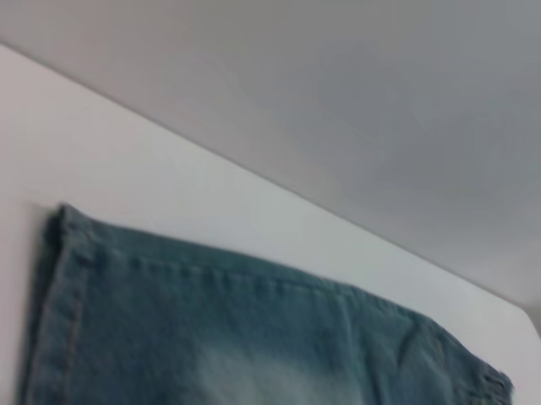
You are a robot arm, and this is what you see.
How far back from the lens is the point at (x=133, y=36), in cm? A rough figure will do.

31

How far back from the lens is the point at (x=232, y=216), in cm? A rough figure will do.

38

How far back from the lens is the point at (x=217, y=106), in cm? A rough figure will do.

36

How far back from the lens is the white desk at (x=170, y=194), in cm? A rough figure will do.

34

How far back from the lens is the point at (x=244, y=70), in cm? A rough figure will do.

33

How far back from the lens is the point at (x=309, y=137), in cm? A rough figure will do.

39

